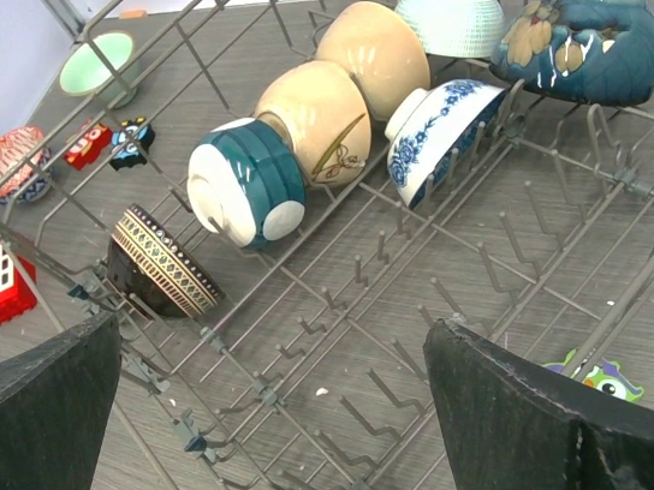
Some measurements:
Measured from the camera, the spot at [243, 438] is 0.428 metres away.
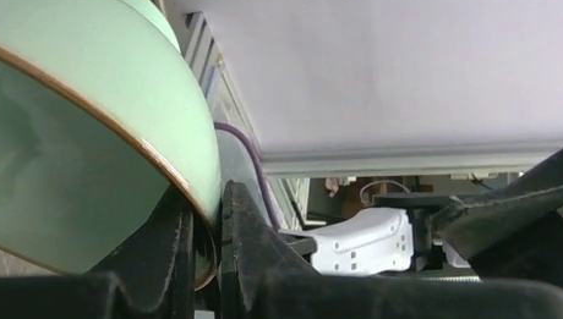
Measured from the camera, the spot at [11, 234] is 0.179 metres away.
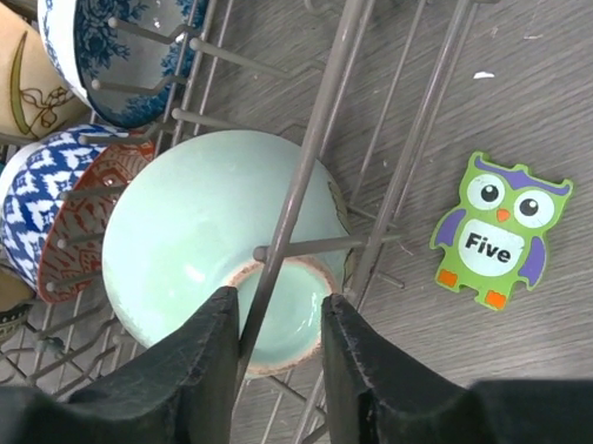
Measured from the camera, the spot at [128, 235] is 0.208 metres away.
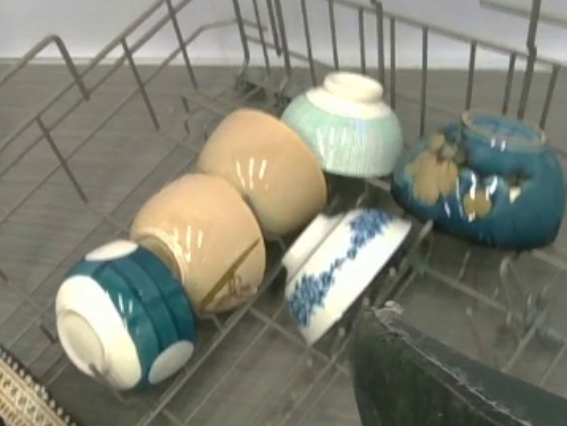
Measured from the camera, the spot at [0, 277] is 0.599 metres away.
